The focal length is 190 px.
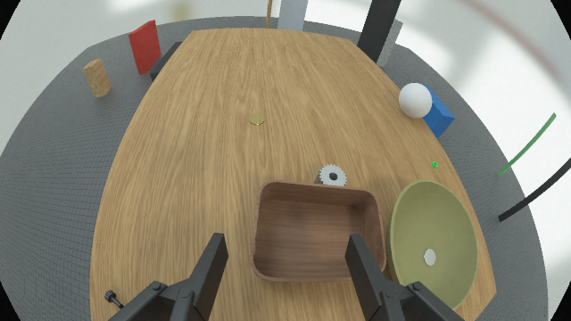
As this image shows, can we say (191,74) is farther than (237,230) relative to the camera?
Yes

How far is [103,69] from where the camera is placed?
1.222 m

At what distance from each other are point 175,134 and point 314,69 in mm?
280

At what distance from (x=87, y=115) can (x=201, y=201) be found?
2195 mm

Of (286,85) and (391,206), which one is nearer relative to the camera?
(391,206)

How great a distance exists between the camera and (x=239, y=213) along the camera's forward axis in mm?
165

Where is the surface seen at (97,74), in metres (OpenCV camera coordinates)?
(-1.899, -0.870, 1.137)

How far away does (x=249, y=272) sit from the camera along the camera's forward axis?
0.136 metres

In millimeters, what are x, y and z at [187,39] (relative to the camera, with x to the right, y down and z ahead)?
(-261, -323, 397)

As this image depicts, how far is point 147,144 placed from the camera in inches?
7.60

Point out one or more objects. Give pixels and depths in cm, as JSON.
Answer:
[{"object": "ball", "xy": [415, 100], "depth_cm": 26.2}, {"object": "coin", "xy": [429, 257], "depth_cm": 15.0}, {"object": "tray", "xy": [312, 231], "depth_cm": 16.2}, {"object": "bowl", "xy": [435, 231], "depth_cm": 16.8}, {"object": "gear", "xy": [333, 174], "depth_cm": 18.2}]

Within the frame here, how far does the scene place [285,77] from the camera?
312mm

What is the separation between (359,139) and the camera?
24.4 centimetres

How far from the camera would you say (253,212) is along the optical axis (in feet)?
0.551

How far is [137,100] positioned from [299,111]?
1.804 meters

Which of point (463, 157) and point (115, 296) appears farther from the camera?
point (463, 157)

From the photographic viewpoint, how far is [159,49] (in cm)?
181.3

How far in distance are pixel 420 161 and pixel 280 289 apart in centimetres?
25.5
